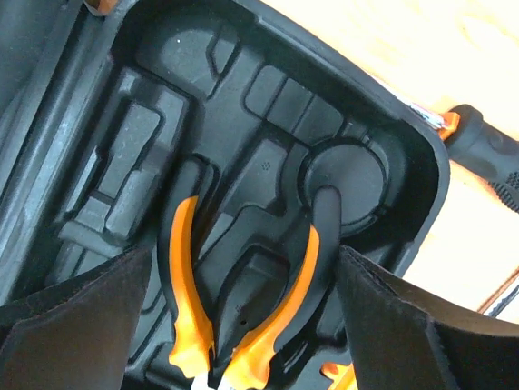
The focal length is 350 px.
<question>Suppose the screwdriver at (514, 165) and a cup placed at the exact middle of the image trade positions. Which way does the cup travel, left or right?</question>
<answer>right</answer>
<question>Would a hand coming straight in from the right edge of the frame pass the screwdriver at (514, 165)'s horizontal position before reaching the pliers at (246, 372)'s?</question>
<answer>yes</answer>
